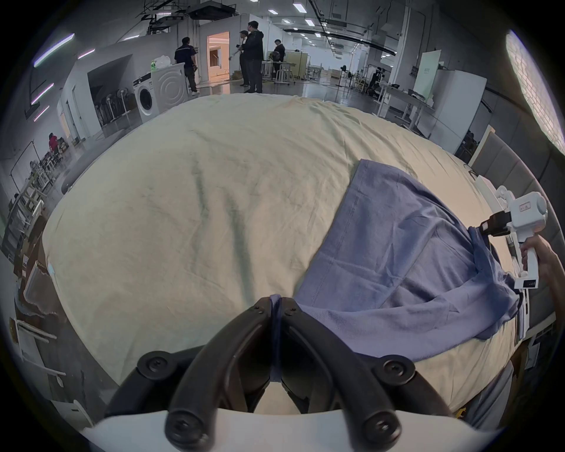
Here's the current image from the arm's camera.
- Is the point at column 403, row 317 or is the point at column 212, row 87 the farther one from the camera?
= point at column 212, row 87
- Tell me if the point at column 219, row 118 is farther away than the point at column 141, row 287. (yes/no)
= yes
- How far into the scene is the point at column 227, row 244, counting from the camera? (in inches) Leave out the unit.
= 7.6
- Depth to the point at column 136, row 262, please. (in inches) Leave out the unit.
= 6.5
